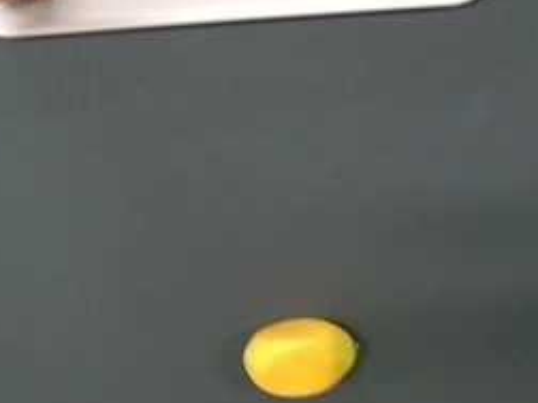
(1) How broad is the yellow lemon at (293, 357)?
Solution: 58 millimetres
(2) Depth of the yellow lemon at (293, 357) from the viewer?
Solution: 611 millimetres
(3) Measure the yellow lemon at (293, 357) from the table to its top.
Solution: 37 millimetres
